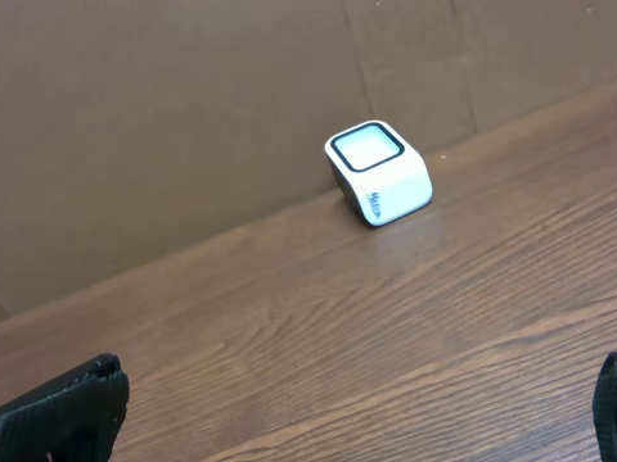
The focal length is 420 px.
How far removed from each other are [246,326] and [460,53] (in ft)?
1.536

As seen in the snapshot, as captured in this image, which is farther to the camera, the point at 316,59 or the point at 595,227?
the point at 316,59

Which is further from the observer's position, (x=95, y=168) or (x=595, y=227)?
(x=95, y=168)

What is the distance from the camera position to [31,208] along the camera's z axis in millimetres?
617

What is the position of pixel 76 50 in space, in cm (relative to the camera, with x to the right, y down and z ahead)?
(-28.6, -22.4, 53.2)

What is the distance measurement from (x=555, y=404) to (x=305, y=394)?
170 mm

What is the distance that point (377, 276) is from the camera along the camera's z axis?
0.407 metres

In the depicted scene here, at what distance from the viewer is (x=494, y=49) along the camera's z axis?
0.575 meters

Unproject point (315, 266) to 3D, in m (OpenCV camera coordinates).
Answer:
(0.009, 0.039, 0.464)

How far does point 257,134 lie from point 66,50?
252 mm

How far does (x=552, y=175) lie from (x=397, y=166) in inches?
6.77

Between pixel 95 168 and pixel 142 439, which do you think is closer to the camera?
pixel 142 439

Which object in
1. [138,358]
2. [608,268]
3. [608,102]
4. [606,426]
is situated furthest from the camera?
[608,102]

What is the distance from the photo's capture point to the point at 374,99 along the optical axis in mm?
590

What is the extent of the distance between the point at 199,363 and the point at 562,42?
0.643m

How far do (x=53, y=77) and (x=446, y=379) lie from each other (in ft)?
1.884

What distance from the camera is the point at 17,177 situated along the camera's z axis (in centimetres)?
59.6

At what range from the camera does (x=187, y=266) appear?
58.3 cm

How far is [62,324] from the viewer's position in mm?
566

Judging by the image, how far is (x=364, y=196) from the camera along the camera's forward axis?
18.41 inches

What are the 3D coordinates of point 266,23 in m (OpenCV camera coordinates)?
(-0.053, -0.265, 0.535)

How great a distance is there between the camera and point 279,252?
0.520 meters

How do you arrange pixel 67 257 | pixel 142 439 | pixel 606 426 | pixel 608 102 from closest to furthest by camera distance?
pixel 606 426, pixel 142 439, pixel 608 102, pixel 67 257
